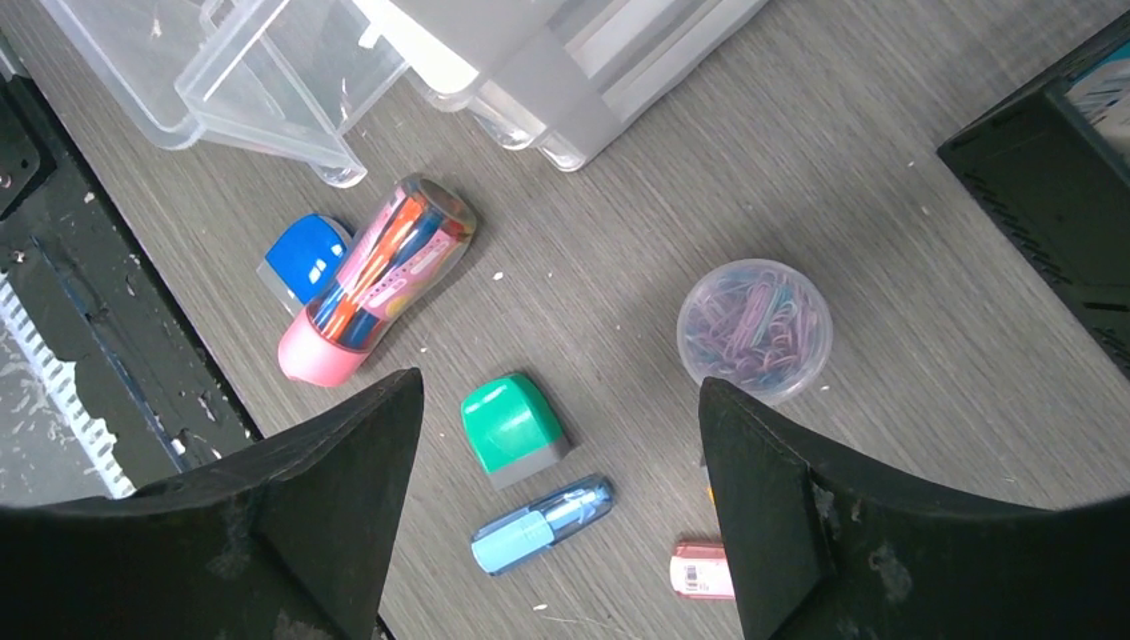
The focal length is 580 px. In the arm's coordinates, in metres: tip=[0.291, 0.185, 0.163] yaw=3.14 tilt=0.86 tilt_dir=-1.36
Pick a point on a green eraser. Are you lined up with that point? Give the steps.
Green eraser: pixel (512, 426)
Where the gripper would land if it went straight down: (635, 341)
Gap right in the picture ≈ -0.060 m
Gap up in the picture ≈ -0.043 m
Picture right, in the arm's axes = (cos(yaw), sin(yaw)) = (cos(3.14), sin(3.14)) = (-1.000, 0.002)
Picture up, in the arm's axes = (-sin(yaw), cos(yaw)) = (-0.002, -1.000)
Move = gap right * picture right + gap up * picture up = -0.060 * (-1.000, 0.002) + (-0.043) * (-0.002, -1.000) = (0.060, 0.043) m
Target = tip + move = (0.291, 0.185) + (0.060, 0.043) = (0.351, 0.228) m
Distance to move = sqrt(0.060^2 + 0.043^2) = 0.074 m
Lined up (within 0.02 m)? 0.074 >= 0.02, so no
